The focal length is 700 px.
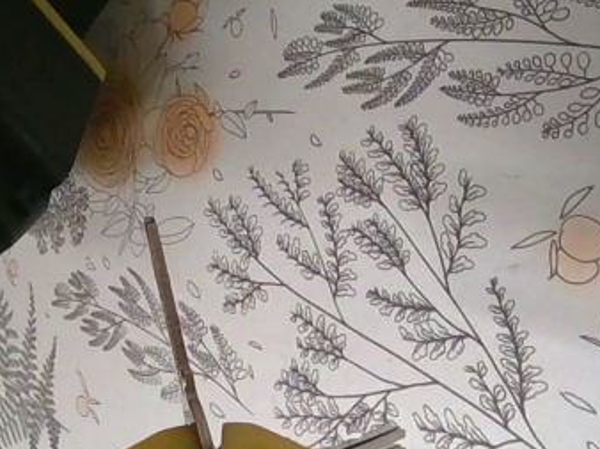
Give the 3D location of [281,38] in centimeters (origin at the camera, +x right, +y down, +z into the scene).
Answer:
(-0.5, -5.1, 18.8)

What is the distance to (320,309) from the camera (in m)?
0.183

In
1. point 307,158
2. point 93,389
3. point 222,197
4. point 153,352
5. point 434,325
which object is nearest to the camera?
point 434,325

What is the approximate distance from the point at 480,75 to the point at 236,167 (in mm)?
75

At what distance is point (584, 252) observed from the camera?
0.142 metres

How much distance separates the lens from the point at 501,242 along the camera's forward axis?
0.499 feet

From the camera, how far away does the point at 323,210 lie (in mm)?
181

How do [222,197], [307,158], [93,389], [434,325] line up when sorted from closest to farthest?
[434,325]
[307,158]
[222,197]
[93,389]

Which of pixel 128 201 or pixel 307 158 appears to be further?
pixel 128 201

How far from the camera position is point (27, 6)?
18.3 cm

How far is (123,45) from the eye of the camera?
0.235m

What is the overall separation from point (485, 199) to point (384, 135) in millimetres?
29

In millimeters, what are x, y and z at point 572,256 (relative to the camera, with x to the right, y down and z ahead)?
(52, 6, 143)

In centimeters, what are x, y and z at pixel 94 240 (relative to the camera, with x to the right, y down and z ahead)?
(-7.6, 0.6, 24.9)

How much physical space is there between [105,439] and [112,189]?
0.299 feet

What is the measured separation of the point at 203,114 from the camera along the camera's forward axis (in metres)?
0.209

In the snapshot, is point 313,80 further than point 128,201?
No

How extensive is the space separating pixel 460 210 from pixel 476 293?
18mm

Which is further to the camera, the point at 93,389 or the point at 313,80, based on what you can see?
the point at 93,389

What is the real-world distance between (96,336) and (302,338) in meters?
0.099

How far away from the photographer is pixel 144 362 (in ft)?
0.759

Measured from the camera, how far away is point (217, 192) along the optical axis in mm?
206

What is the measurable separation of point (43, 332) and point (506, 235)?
7.75 inches
